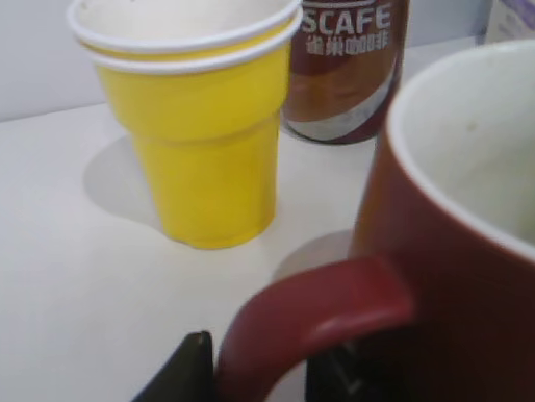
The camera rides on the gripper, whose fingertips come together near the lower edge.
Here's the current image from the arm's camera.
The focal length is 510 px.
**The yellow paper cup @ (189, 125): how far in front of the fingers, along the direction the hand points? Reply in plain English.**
The approach depth from the fingertips to the yellow paper cup @ (189, 125) is about 53 millimeters.

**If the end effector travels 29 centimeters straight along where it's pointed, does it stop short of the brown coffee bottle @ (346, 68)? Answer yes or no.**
no

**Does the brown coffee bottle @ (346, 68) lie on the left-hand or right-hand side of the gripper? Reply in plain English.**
To bring the tool in line with the brown coffee bottle @ (346, 68), nudge it right.

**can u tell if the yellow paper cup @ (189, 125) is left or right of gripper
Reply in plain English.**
Relative to my fingers, the yellow paper cup @ (189, 125) is on my left.

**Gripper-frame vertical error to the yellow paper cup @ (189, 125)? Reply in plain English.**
The up/down offset of the yellow paper cup @ (189, 125) from the tool axis, in the gripper frame, is 51 millimeters up.

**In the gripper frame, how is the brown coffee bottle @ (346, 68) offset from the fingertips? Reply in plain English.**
The TCP reaches the brown coffee bottle @ (346, 68) after a tool-frame translation of 38 millimeters right, 63 millimeters up and 126 millimeters forward.

